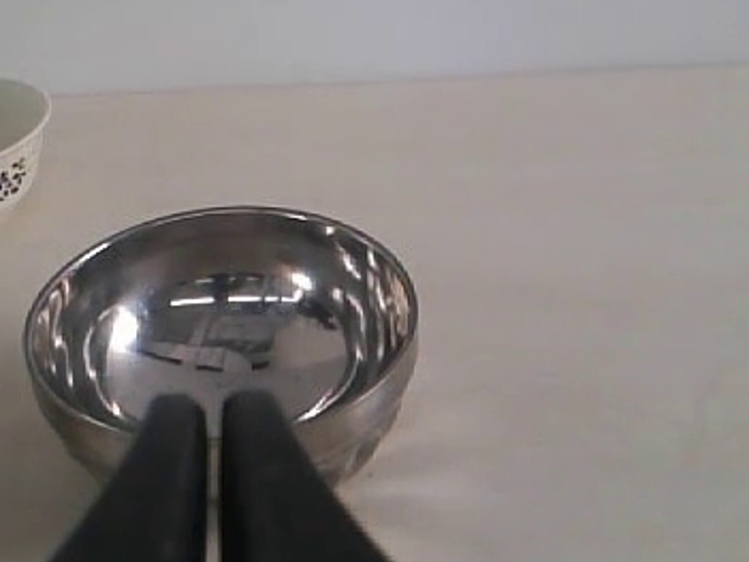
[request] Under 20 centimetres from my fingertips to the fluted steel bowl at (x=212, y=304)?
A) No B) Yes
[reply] A
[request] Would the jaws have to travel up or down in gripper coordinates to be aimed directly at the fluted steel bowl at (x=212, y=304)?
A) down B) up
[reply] A
